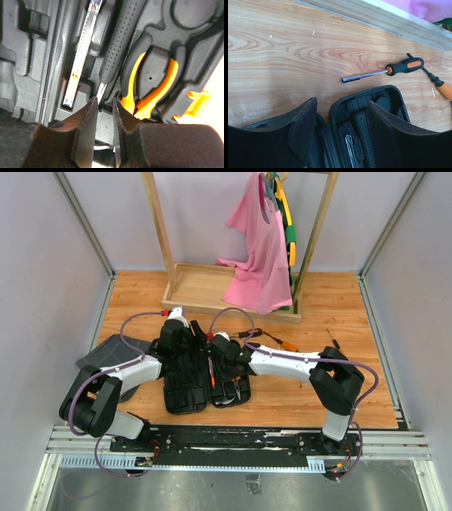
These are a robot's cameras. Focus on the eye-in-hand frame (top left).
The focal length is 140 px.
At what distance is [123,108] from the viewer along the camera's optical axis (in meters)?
0.11

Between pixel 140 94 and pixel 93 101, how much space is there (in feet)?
0.18

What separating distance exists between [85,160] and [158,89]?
0.331 ft

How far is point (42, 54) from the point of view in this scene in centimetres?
14.8

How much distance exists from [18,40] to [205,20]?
0.19 meters

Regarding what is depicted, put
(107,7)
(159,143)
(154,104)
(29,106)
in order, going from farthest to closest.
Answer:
1. (29,106)
2. (154,104)
3. (107,7)
4. (159,143)

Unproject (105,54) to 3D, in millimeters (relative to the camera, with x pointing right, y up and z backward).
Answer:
(-6, 33, -155)

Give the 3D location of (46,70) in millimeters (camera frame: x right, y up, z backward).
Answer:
(-70, 13, -146)

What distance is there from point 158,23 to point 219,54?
6.1 centimetres

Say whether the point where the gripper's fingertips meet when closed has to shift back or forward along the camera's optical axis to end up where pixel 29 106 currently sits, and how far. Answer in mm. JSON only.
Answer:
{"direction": "forward", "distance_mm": 39}

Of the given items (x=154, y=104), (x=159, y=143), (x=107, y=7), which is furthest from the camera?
(x=154, y=104)

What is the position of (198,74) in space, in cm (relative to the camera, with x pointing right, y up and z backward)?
(8.5, 0.8, -13.3)

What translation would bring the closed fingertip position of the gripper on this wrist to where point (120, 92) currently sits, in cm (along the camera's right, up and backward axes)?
(1.8, 0.8, -2.2)

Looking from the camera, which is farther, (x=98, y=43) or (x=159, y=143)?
(x=98, y=43)

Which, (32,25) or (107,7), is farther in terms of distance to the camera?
(32,25)

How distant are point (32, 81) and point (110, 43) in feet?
0.36

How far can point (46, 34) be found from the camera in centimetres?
15.4

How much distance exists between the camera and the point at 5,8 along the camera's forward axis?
0.441 ft

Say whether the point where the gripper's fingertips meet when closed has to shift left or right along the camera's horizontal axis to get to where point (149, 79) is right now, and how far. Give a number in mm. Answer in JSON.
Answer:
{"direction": "right", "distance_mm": 48}

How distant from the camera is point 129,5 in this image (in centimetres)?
12.5

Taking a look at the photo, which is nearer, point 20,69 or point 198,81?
point 198,81

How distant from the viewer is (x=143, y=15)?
0.13 meters

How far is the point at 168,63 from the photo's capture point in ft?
0.47

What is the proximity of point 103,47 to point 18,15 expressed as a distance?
0.09 m

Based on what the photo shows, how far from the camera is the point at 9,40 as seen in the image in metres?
0.15

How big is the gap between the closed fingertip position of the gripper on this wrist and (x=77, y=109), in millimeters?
41

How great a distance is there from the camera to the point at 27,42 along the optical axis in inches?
5.69
